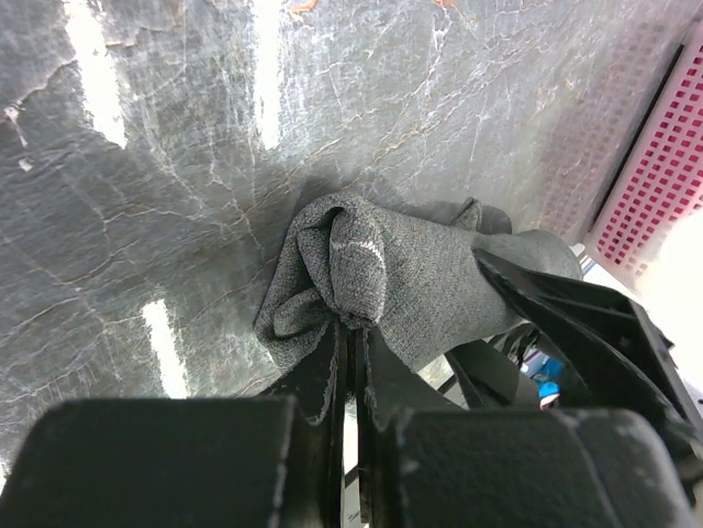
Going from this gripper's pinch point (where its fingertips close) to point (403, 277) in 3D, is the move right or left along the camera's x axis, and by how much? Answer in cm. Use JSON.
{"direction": "right", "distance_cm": 1.9}

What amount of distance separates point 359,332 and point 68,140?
80 mm

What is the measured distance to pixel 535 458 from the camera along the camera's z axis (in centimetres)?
3.1

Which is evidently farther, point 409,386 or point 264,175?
point 264,175

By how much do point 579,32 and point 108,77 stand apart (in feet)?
0.811

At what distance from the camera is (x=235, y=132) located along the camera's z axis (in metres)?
0.111

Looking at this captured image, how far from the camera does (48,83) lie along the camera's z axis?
0.077 m

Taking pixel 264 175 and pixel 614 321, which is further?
pixel 614 321

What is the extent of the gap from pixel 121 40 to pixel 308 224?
0.073m

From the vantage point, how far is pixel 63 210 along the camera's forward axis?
0.089 metres

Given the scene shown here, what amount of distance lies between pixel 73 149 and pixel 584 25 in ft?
0.864

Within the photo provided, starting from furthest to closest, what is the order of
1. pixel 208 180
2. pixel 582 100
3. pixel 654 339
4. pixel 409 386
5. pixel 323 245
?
pixel 582 100
pixel 654 339
pixel 323 245
pixel 208 180
pixel 409 386

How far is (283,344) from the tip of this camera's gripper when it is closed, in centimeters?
2.8

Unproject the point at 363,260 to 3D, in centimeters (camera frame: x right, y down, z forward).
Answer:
(0.2, -0.2, 13.7)

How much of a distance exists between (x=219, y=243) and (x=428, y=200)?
0.363 ft

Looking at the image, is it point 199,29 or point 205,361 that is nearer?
point 199,29

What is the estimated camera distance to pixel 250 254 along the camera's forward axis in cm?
13.6

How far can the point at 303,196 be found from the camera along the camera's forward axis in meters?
0.140

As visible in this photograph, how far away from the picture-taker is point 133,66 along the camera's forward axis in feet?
0.282

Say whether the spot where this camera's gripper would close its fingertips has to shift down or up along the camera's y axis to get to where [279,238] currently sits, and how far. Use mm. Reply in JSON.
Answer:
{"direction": "up", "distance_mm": 28}

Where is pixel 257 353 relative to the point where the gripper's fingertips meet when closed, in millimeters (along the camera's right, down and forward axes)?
(-36, 15, 14)

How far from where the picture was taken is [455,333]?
197 mm

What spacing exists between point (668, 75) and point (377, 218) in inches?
18.94

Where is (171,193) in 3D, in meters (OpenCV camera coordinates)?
(-0.046, -0.018, 0.106)

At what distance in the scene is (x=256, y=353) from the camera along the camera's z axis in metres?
0.163

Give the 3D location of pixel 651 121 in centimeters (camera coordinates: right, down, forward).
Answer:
(31.9, -15.6, 46.1)

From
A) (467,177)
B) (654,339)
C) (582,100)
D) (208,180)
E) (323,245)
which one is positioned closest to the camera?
(208,180)
